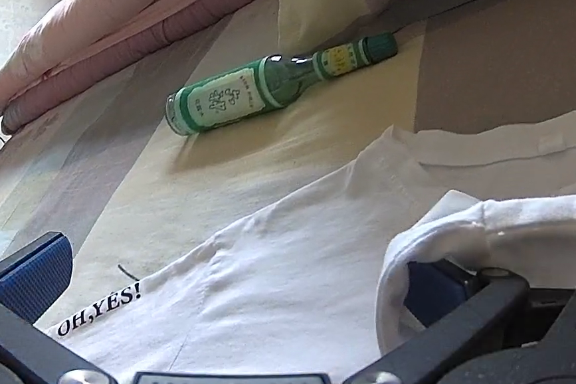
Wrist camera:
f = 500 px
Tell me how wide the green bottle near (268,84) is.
Probably around 1.8 inches.
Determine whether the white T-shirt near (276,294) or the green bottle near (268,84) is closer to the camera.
the white T-shirt
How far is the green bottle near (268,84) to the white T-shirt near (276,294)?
Close to 8.4 inches.
